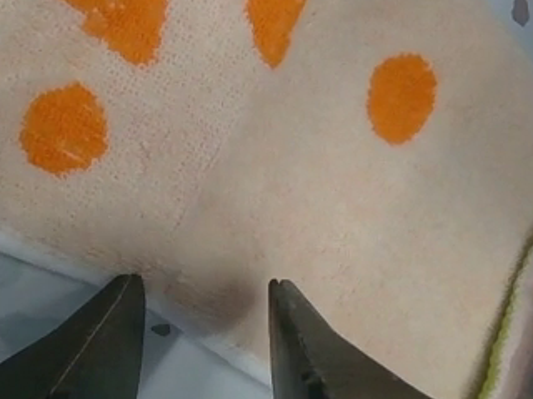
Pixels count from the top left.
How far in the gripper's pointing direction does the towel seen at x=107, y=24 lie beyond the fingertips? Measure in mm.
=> 38 millimetres
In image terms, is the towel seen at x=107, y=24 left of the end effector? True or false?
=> true
